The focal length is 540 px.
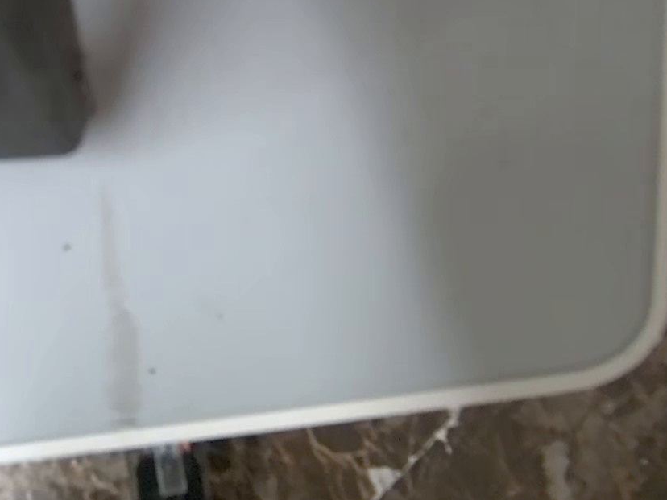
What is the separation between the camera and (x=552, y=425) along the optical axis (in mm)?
106

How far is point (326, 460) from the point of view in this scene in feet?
0.310

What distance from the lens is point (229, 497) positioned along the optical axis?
0.090 m

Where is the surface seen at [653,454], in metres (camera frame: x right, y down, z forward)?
(0.054, 0.034, 0.112)

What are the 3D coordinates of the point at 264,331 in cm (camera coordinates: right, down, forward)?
(-0.9, 1.0, 7.0)

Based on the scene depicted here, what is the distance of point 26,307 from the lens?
2.38 inches

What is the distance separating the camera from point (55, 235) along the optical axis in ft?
0.199

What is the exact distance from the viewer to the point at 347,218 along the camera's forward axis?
0.073 m

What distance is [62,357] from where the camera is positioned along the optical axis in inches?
2.45

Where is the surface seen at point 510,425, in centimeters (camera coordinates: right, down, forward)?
(2.9, 2.9, 10.3)

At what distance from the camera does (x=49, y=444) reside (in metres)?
0.063

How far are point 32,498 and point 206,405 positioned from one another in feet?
0.138

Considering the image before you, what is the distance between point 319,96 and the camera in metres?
0.070

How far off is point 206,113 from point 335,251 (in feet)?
0.075

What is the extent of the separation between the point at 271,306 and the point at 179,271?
0.50 inches
